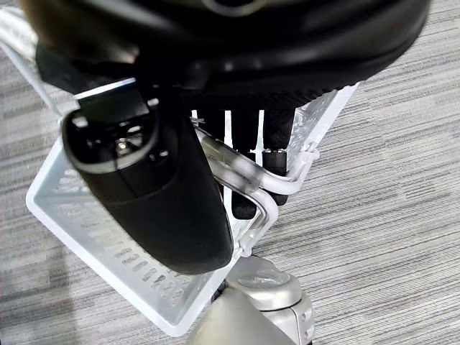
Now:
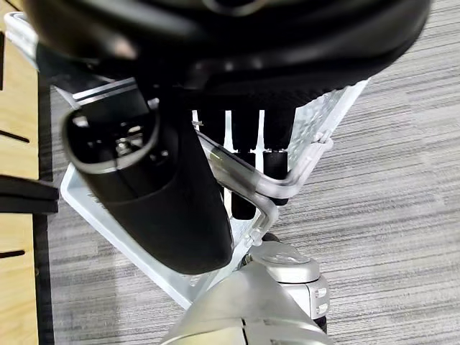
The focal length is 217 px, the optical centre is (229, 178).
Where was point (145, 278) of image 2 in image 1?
[108, 307]
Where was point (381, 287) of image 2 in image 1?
[353, 286]
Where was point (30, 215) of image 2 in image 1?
out of view
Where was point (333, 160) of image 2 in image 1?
hidden
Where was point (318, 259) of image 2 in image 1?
[292, 264]
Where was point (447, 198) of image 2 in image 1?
[408, 192]
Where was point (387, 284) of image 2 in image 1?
[358, 282]
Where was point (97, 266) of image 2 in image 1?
[50, 299]
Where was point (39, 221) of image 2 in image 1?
out of view
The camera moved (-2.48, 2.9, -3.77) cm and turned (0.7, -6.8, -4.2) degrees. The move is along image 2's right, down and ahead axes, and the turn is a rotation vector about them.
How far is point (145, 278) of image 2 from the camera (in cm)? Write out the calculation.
Match in image 1: (108, 307)
Lens distortion: small
Corrected for the turn = (108, 307) rotated by (-0.7, 6.8, 4.2) degrees = (131, 295)
Parallax in y = 295 − 278 = 17 px
Pixels from centre = 295 − 178 = 117 px
Depth = (focal length × move down − pixels from centre × move ahead) / parallax = (217 × 2.9 − 117 × (-3.77)) / 17 = (629.3 − (-441.09)) / 17 = 1070.39 / 17 = 63.0 cm
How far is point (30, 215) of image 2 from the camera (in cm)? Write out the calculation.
Match in image 1: out of view, so can't triangulate
Estimated depth ≈ 62.0 cm
